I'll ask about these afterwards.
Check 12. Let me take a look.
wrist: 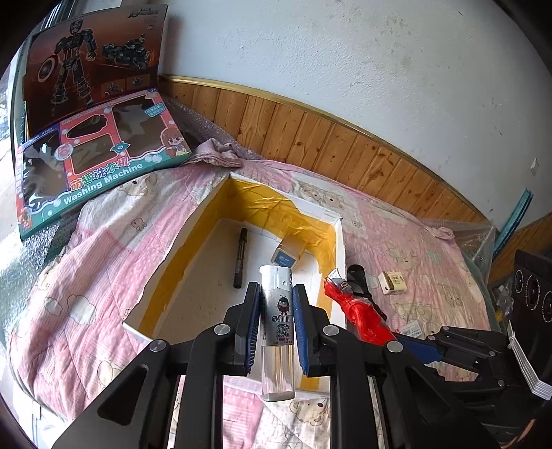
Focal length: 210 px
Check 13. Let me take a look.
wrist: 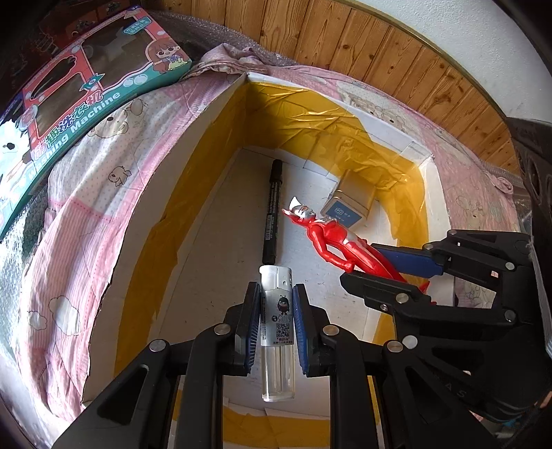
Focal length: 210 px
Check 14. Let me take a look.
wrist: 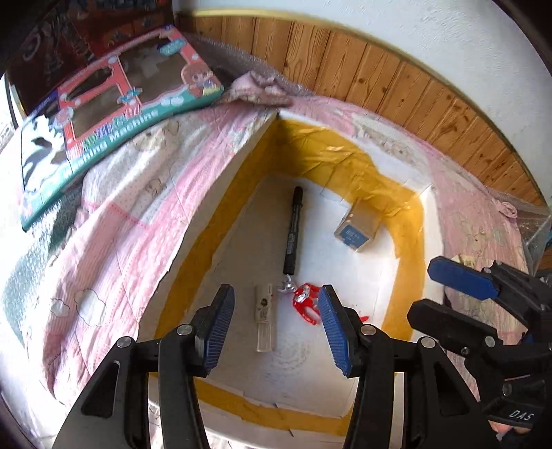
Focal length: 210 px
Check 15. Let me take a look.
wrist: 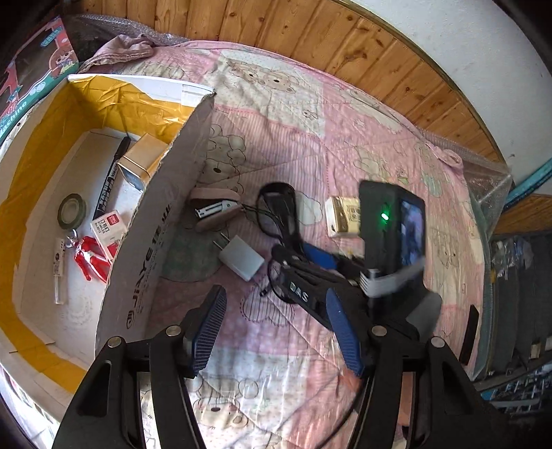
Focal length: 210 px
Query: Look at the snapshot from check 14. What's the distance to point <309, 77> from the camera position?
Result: about 44.3cm
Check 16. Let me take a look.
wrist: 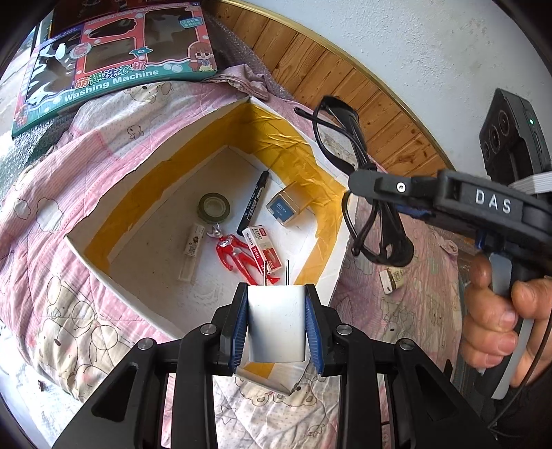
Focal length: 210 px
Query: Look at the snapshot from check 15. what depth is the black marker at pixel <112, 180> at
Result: about 20.2cm
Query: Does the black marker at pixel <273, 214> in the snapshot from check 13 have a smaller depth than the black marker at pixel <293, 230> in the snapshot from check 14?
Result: yep
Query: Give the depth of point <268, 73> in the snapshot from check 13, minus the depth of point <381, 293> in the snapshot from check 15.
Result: 26.0cm
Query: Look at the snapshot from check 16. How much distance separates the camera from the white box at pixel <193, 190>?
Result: about 30.2cm
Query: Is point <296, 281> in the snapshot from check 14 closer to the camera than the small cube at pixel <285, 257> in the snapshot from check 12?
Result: yep
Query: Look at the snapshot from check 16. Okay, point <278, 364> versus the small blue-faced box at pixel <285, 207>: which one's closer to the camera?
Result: point <278, 364>
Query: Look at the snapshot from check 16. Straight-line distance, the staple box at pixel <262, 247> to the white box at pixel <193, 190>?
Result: about 13.8cm
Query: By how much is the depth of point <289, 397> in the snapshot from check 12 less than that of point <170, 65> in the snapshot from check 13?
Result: 14.8cm
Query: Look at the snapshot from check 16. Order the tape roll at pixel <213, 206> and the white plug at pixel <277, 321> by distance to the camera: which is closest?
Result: the white plug
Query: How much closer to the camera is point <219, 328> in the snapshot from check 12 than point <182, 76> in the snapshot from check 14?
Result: 22.1cm
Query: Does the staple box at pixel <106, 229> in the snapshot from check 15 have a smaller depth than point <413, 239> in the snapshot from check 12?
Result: yep
